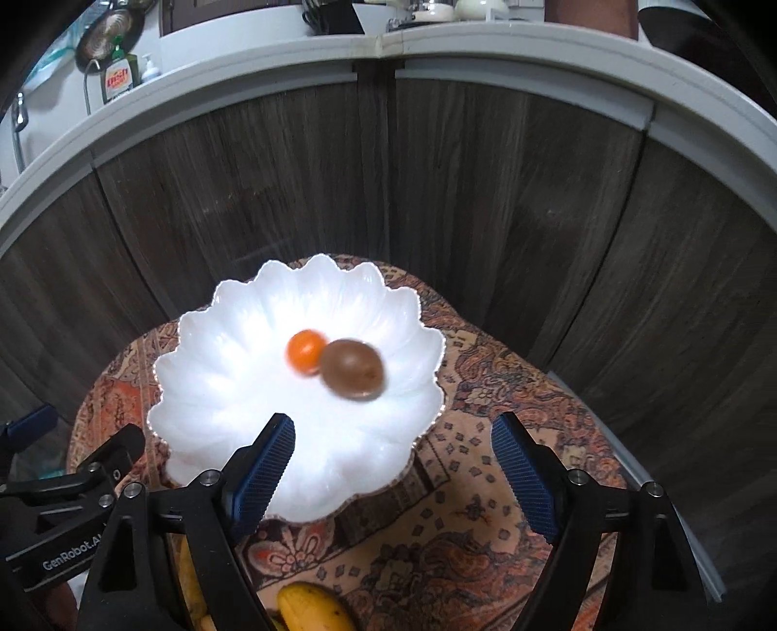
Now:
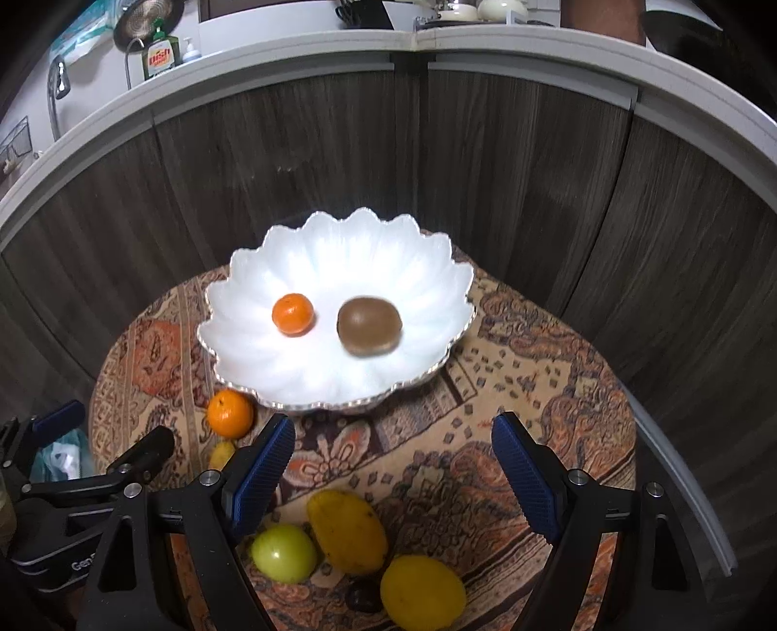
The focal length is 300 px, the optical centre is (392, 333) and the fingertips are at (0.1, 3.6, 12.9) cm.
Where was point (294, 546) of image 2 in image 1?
out of view
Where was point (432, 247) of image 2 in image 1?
[398, 306]
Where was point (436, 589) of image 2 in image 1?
out of view
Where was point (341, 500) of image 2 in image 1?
[310, 588]
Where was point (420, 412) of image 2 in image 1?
[387, 501]
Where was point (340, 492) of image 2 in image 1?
[308, 583]
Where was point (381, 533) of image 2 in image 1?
[351, 623]
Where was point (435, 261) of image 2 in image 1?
[401, 324]
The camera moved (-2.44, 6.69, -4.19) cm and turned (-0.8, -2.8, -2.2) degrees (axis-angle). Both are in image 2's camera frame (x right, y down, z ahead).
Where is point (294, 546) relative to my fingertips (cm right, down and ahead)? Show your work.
In image 1: out of view, so can't triangulate
Depth by eye ≈ 15.9 cm
Right of the camera ≈ -6.8 cm
Down from the camera ≈ 14.6 cm
Offset = (right, down, depth) - fingertips = (-6.8, 14.6, 15.9) - (0.1, 3.6, 12.9) = (-6.9, 11.0, 3.0) cm
If I closed now, would that point be between the fingertips? no
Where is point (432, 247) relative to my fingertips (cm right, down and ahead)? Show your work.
In image 1: (398, 306)
Lens distortion: small
With the camera's turn undone = (398, 306) rotated by (0.8, 2.8, 2.2) degrees = (414, 302)
Disparity in y = 302 - 247 = 55 px
Pixels from centre = 302 - 333 = -31 px
Depth = (focal length · move down - pixels from centre · move ahead) / disparity = (300 · 6.69 - (-31) · (-4.19)) / 55 = (2007 - 129.89) / 55 = 1877.11 / 55 = 34.1 cm
Right of the camera ≈ 4.7 cm
Down from the camera ≈ -10.1 cm
Offset = (right, down, depth) - fingertips = (4.7, -10.1, 34.1) - (0.1, 3.6, 12.9) = (4.6, -13.7, 21.2) cm
If I closed now, would that point be between the fingertips? no
